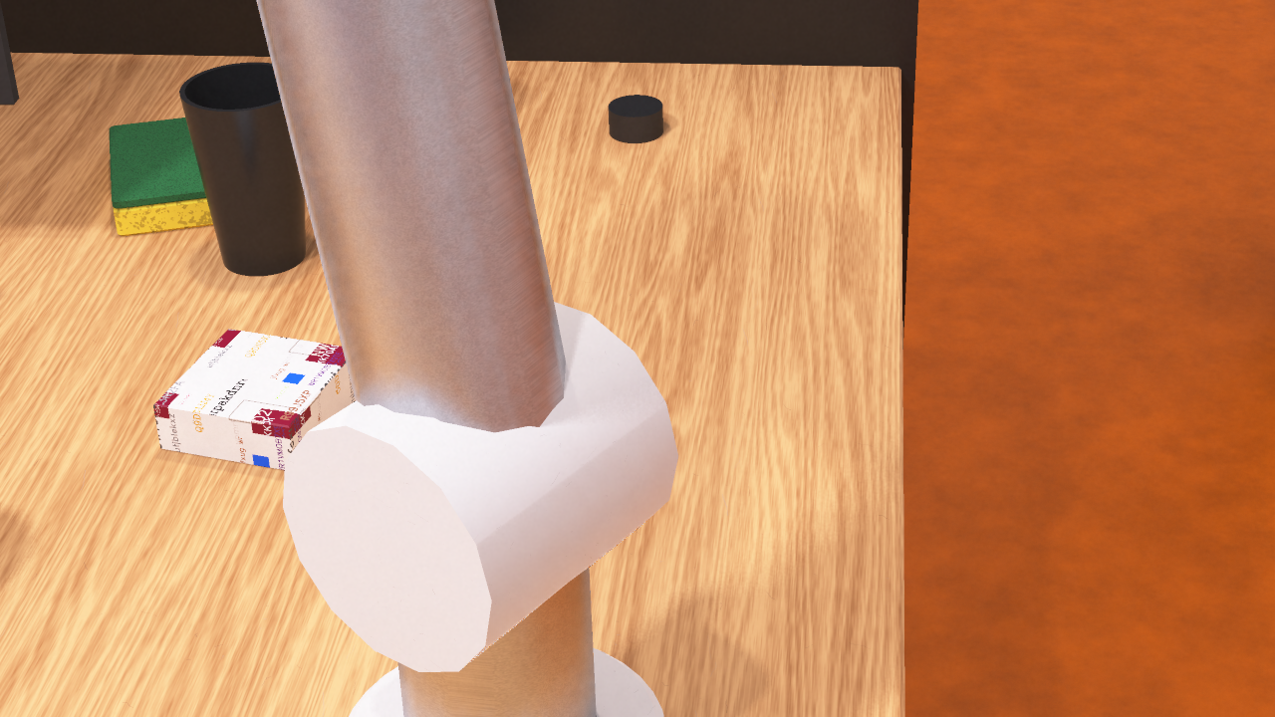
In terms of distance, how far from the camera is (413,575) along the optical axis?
725 mm

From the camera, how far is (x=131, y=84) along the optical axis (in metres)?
1.48

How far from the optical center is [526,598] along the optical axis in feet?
2.38

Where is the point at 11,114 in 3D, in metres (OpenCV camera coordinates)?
(-0.431, -0.168, 1.442)

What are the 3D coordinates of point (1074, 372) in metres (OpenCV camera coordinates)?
(0.542, 0.018, 2.597)

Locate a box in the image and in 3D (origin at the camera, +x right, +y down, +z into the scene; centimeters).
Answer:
(253,398), at (-19.4, 2.0, 106.0)

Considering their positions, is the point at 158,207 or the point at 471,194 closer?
the point at 471,194

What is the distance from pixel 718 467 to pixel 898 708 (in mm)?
198

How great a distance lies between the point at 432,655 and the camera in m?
0.74

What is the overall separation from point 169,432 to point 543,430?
394 millimetres

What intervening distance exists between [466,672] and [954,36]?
2910 mm

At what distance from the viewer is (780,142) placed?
136.8 centimetres

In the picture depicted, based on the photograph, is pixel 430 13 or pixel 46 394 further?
pixel 46 394

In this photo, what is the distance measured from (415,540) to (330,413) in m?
0.38

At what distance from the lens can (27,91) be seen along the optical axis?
4.840 feet

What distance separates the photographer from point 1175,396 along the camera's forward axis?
254.4cm

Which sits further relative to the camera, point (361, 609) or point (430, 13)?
point (361, 609)

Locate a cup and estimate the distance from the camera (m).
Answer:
[247, 167], 1.186 m

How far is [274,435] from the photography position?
104.2 cm
